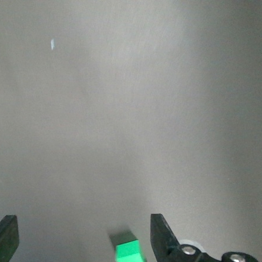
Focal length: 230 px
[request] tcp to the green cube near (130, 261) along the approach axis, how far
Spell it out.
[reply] Six inches.
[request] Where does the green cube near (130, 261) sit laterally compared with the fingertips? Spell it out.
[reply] Two inches to the right.
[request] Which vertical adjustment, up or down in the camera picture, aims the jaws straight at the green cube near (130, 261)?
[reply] Down.
